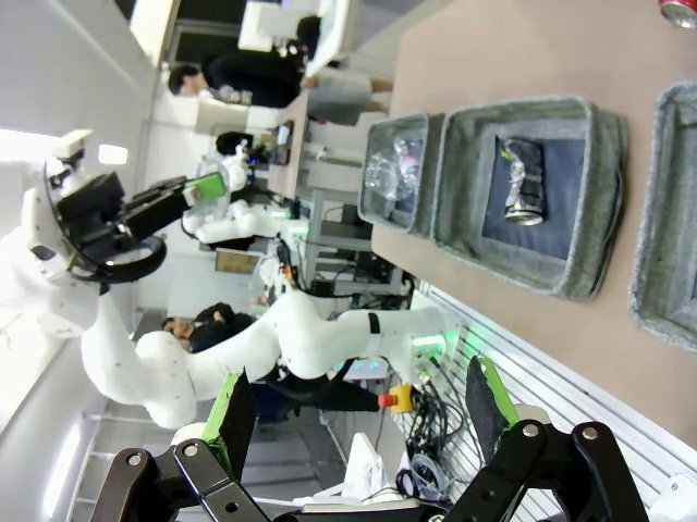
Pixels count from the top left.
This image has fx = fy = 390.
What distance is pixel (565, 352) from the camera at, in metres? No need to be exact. Close to 0.44 metres.
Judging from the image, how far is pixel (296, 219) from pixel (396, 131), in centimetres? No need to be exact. I get 152 centimetres.
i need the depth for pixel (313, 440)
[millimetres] Roughly 4152 millimetres.
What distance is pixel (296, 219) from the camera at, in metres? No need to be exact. That's 2.36 metres.
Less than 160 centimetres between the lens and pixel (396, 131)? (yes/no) Yes.
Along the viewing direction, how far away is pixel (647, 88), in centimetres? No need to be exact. Looks like 32 centimetres.
